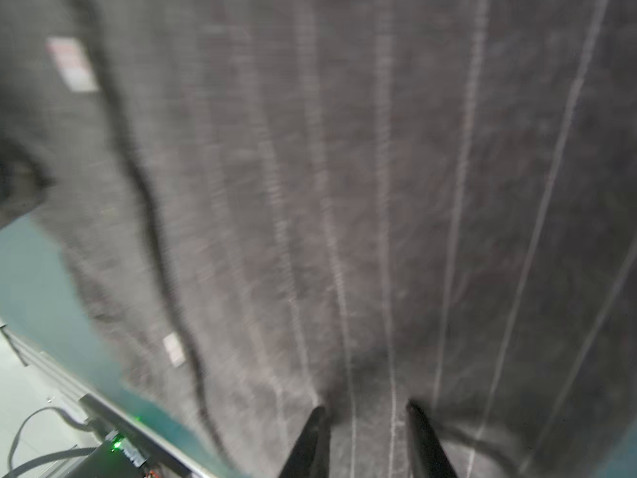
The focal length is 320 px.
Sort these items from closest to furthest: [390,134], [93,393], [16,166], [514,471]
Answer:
[390,134] < [514,471] < [16,166] < [93,393]

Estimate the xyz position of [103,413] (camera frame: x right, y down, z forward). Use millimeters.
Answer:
(-256, 197, 427)

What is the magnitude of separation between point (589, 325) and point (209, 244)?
0.325ft

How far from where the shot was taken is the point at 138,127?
89mm

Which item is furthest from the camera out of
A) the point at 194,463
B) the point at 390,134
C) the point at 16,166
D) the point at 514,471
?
the point at 194,463

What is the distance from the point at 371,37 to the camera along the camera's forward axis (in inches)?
2.07

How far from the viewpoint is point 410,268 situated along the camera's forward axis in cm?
7.8

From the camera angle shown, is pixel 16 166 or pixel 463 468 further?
pixel 16 166

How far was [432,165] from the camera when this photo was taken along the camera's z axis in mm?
59

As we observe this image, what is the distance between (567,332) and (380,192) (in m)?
0.053

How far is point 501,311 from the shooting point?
0.073 metres

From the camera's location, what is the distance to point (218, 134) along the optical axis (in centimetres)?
7.6

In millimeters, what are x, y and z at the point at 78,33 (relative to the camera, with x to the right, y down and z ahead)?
(-56, -45, 84)

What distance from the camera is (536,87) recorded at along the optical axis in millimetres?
46

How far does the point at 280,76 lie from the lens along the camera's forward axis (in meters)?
0.063

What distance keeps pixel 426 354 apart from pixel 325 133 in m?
0.063

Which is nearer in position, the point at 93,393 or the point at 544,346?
the point at 544,346

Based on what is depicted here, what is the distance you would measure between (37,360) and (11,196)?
55.2cm

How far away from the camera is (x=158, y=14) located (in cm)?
6.9

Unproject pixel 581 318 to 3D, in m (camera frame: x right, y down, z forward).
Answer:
(0.058, 0.016, 0.065)

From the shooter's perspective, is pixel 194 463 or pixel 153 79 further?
pixel 194 463

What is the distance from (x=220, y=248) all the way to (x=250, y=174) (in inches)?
1.16
